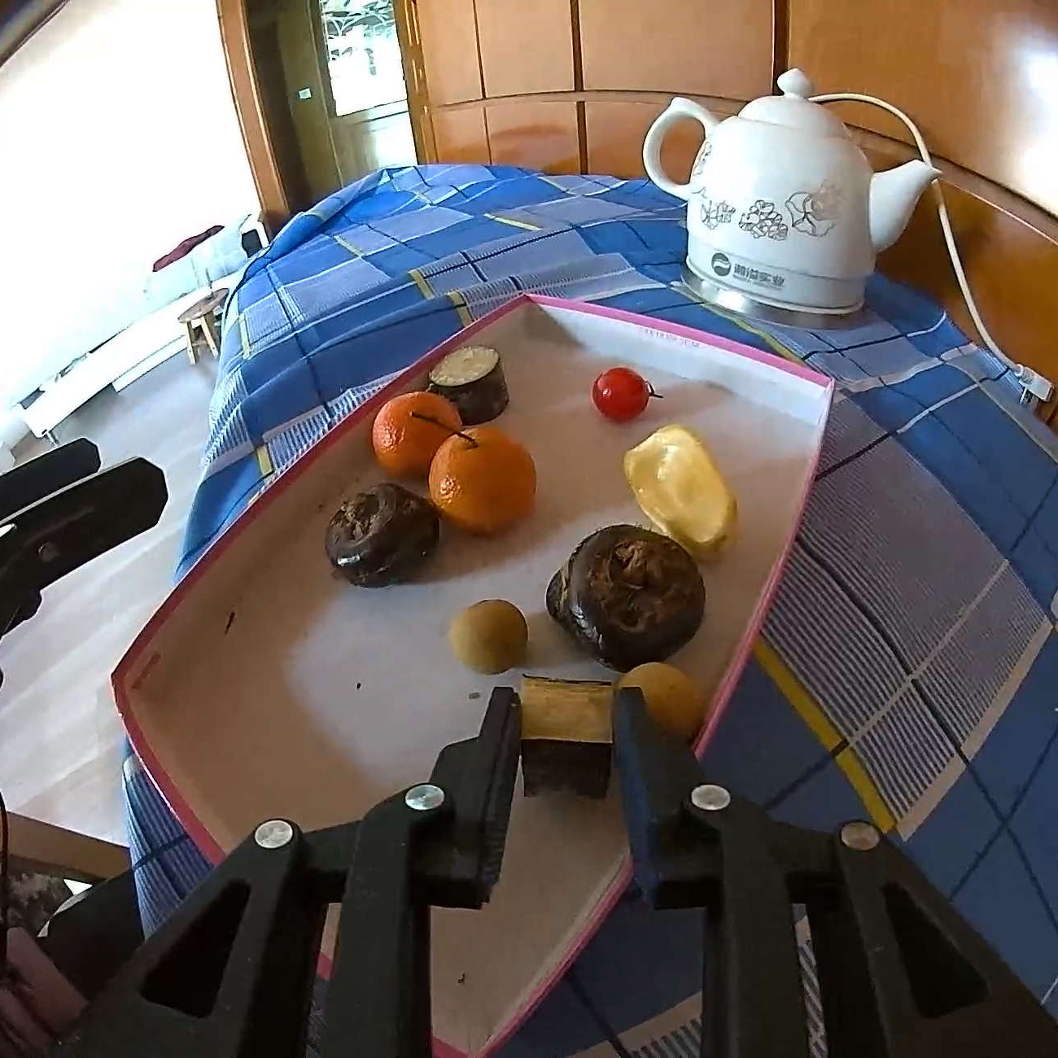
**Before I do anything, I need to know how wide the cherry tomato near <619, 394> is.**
About 2.8 centimetres

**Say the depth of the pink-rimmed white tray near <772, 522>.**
About 19.4 centimetres

